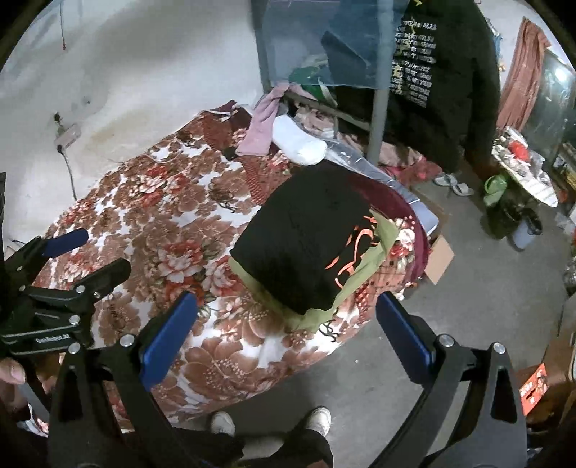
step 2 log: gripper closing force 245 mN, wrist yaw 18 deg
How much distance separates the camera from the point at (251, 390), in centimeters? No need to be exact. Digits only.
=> 48
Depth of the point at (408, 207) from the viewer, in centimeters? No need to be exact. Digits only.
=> 57
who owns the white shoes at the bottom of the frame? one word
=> Unknown
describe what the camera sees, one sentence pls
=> A cluttered room seen from above, with black and blue gripper parts in the foreground, a folded black garment on a bed with a floral cover, and clothes hanging near the top.
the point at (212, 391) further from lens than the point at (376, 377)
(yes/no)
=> No
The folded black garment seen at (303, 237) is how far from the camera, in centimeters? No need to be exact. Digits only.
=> 45
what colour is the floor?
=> Grey
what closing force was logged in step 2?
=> 245 mN
